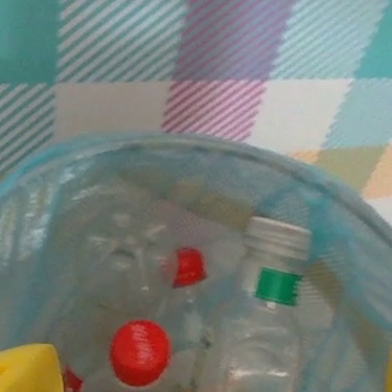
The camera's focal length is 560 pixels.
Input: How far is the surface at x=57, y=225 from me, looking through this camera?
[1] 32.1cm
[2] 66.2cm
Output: [1]
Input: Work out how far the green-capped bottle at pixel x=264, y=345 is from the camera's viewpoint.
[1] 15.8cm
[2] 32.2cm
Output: [2]
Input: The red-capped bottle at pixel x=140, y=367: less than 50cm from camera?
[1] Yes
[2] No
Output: [1]
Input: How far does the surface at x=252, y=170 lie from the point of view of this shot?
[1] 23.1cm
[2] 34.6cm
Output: [2]
